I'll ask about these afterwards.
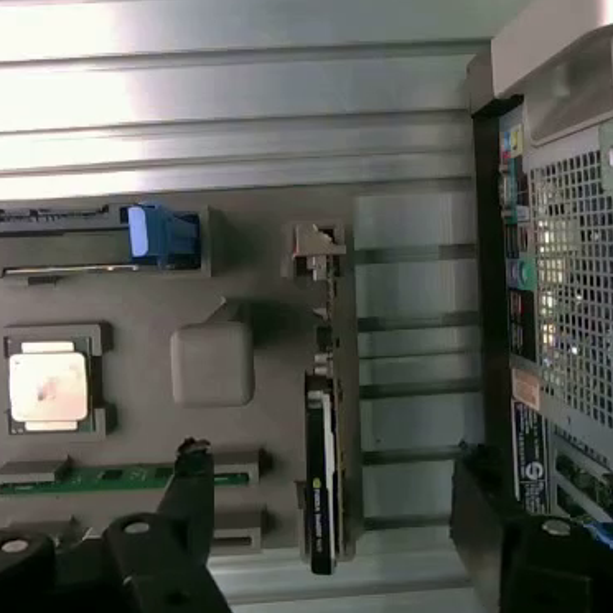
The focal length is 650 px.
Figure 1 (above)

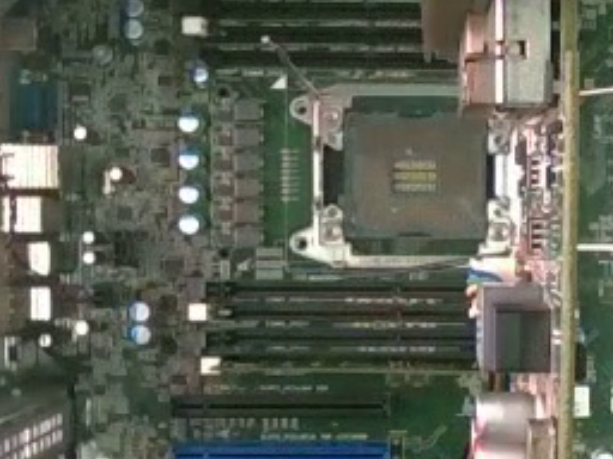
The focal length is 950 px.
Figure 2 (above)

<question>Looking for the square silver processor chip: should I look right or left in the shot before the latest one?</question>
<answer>left</answer>
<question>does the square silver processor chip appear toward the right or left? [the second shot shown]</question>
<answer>right</answer>
